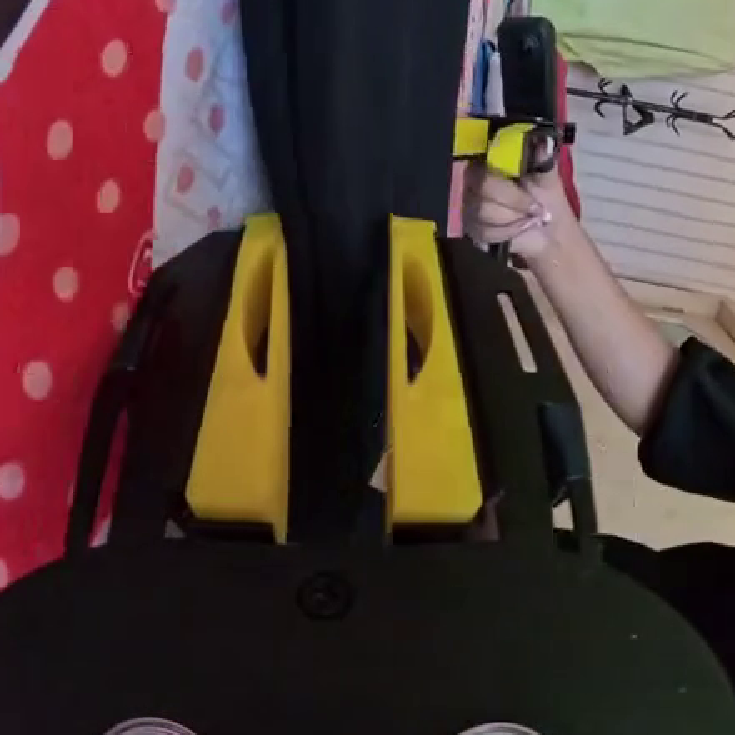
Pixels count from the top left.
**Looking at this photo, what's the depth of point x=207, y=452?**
7.4cm

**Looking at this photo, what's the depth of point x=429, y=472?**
7.5cm

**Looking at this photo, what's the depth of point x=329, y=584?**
5.8cm

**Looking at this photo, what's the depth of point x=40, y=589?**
5.2cm

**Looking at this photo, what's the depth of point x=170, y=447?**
7.4cm

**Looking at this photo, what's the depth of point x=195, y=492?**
7.1cm

